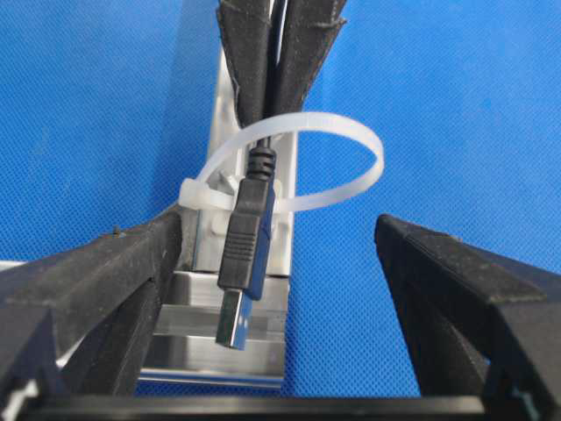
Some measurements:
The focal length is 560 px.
<question>What is the distance between the camera and the spot at (189, 91)?</question>
<answer>The spot at (189, 91) sits about 22 cm away.</answer>
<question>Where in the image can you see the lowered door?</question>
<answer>I can't see the lowered door here.</answer>
<question>How far is the blue worktop located at (455, 105) from me, looking through this camera?</question>
<answer>22 cm.</answer>
<question>Distance of the spot at (382, 132) from the lens?</question>
<answer>Roughly 22 cm.</answer>
